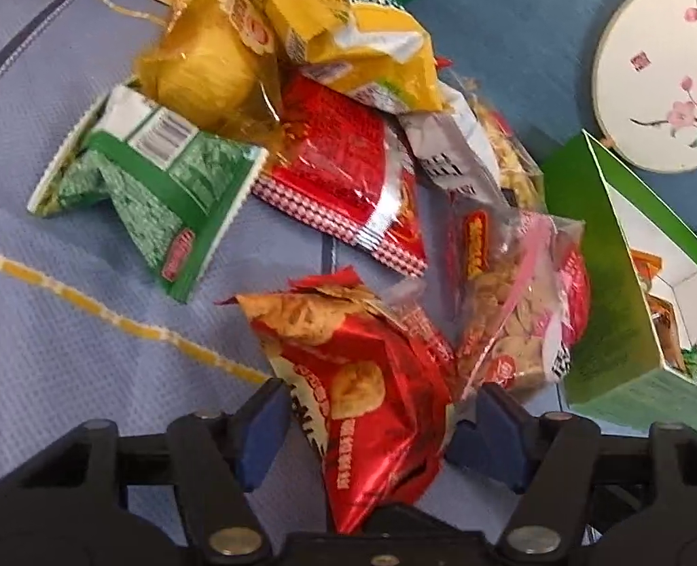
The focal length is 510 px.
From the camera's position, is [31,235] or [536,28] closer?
[31,235]

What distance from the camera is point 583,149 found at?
0.338 m

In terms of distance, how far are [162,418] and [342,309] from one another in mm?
59

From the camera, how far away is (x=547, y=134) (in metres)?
0.390

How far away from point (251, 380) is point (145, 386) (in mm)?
36

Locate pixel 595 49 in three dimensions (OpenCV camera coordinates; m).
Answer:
(0.192, -0.184, 0.333)

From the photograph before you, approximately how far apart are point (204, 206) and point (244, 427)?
0.268 feet

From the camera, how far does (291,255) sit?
0.199 metres

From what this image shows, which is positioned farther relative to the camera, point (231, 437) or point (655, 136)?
point (655, 136)

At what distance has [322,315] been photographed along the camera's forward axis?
0.138 meters

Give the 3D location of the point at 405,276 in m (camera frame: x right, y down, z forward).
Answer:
(0.026, -0.003, 0.229)

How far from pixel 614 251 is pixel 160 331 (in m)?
0.265

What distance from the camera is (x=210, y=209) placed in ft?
0.525

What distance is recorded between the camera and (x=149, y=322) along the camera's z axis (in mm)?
144

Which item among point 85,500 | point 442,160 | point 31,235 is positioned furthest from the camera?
point 442,160

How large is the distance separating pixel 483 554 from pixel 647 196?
435 mm

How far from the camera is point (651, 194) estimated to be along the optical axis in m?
0.391

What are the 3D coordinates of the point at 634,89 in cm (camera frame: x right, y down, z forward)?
(23.2, -15.9, 34.3)

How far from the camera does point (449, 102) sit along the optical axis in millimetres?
237

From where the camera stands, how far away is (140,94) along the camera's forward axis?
0.147 m

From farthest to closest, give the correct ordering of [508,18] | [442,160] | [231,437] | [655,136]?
[655,136] → [508,18] → [442,160] → [231,437]

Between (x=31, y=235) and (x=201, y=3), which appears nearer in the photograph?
(x=31, y=235)

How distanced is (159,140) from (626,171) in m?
0.374
